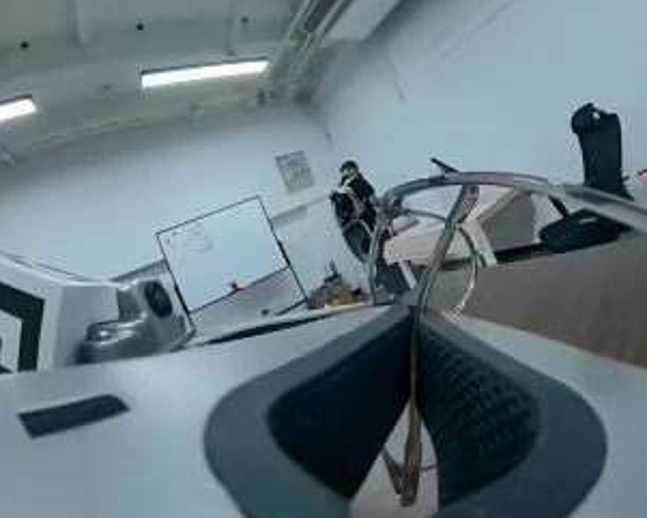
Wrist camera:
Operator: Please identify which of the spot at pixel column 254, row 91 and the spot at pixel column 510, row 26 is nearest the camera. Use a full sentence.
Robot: Checking the spot at pixel column 254, row 91 against the spot at pixel column 510, row 26, the one with less depth is the spot at pixel column 510, row 26.
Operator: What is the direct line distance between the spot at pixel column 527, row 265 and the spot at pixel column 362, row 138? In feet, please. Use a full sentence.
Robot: The distance separating the spot at pixel column 527, row 265 and the spot at pixel column 362, row 138 is roughly 11.8 feet.
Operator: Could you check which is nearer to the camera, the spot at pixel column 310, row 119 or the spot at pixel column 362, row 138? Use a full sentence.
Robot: Comparing the spot at pixel column 310, row 119 with the spot at pixel column 362, row 138, the nearer to the camera is the spot at pixel column 362, row 138.
